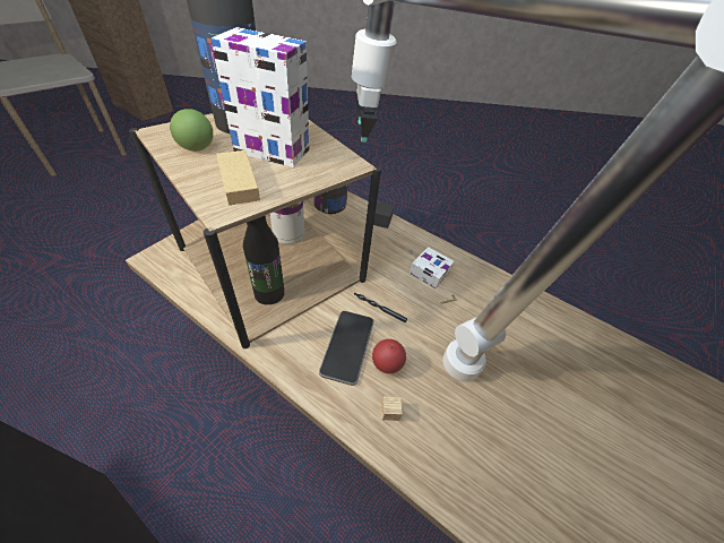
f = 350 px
Operator: I want to know how far the block at 391,408 is from the camera. (Unit: inches)
Robot: 21.4 inches
Operator: Tell me the distance from the viewpoint to the box at 265,94. (Unit: inches)
Robot: 18.3 inches
Operator: Straight-line distance, the box at 265,94 to the block at 391,408? (Unit: inches)
Robot: 19.4 inches
Operator: Based on this photo, what's the distance between the bottle at 264,261 and pixel 278,320? (Unit: inches)
Robot: 5.1 inches
Operator: Depth of pixel 447,318 minus depth of the bottle at 264,261? (Unit: inches)
Robot: 4.4 inches
Operator: Compute the depth of pixel 631,507 in camera coordinates. (Unit: inches)
Robot: 19.9 inches
